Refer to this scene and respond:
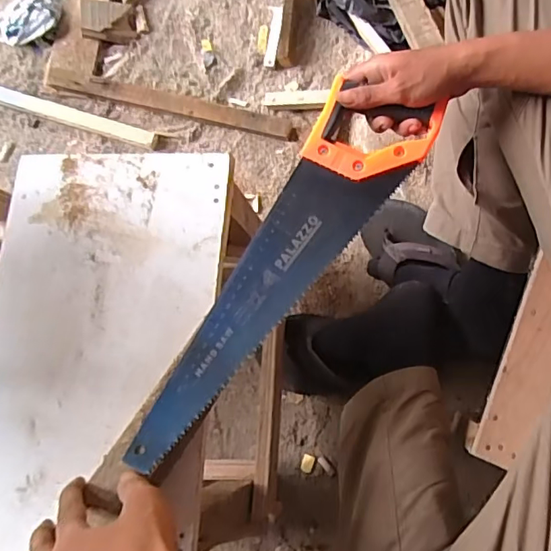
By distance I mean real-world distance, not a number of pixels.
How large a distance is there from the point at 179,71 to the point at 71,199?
0.427 meters

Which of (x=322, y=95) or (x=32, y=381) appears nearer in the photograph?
(x=32, y=381)

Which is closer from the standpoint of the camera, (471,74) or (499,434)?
(471,74)

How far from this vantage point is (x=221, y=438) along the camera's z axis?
78.3 centimetres

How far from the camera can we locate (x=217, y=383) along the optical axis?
49.0 cm

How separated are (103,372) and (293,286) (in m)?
0.204

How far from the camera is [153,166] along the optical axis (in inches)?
23.36

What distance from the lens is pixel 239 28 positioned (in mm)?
932

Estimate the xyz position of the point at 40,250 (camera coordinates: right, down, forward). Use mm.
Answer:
(-227, -31, 596)

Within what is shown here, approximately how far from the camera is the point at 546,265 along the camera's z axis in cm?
51.8

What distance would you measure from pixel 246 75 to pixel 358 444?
64.7 cm

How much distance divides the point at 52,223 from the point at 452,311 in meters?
0.472

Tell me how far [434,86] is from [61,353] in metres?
0.441

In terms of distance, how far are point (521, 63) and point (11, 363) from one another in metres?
0.558

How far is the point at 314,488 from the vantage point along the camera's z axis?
0.749 meters

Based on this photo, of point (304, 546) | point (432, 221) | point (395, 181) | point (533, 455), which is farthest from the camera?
point (304, 546)

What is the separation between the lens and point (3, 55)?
0.991 m

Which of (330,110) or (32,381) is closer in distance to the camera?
(330,110)

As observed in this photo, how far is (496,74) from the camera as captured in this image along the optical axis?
0.441 meters

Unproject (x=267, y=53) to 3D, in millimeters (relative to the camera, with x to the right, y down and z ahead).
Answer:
(-5, -383, 871)

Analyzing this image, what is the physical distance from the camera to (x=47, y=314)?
1.879 ft

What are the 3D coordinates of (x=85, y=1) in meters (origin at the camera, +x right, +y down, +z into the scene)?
(-0.312, -0.480, 0.944)

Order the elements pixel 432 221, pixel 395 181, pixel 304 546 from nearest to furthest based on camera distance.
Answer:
pixel 395 181 < pixel 432 221 < pixel 304 546
